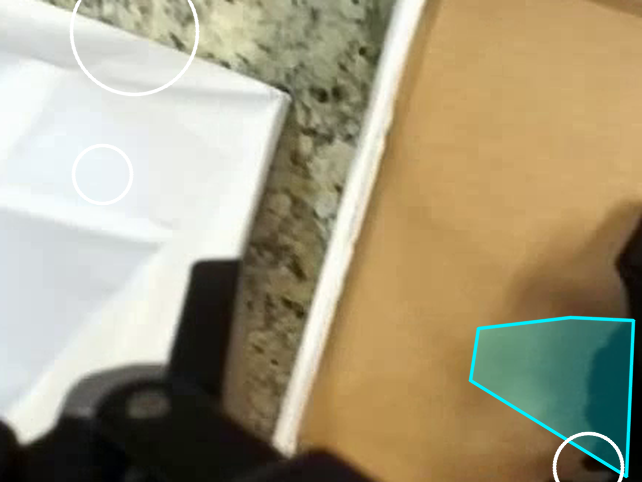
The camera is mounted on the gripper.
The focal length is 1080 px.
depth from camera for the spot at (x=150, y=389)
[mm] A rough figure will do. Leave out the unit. 118
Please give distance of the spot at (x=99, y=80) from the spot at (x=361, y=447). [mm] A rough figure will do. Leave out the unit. 242
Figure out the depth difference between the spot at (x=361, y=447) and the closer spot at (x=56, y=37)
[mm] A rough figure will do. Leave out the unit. 120
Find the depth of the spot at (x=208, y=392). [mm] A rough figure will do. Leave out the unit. 127
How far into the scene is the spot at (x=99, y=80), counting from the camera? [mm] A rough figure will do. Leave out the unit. 404
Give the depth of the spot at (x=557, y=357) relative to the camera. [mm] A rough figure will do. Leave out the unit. 502
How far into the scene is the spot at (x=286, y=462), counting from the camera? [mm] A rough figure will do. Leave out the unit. 99
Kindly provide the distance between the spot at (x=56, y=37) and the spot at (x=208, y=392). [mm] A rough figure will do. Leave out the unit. 331
